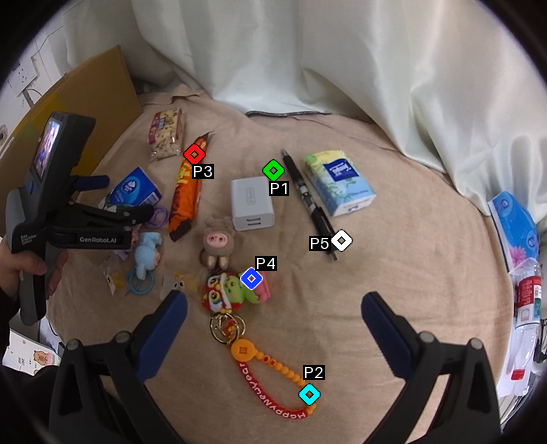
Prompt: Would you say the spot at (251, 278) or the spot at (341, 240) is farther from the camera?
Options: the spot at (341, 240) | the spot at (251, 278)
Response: the spot at (341, 240)

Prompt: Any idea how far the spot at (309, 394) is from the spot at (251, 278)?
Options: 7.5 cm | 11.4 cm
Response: 11.4 cm

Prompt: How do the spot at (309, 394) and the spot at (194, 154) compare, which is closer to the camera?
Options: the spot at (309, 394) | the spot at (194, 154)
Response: the spot at (309, 394)

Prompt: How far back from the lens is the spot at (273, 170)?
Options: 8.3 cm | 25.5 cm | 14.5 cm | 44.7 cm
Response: 25.5 cm

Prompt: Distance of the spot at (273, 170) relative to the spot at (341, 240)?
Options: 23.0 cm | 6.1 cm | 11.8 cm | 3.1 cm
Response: 11.8 cm

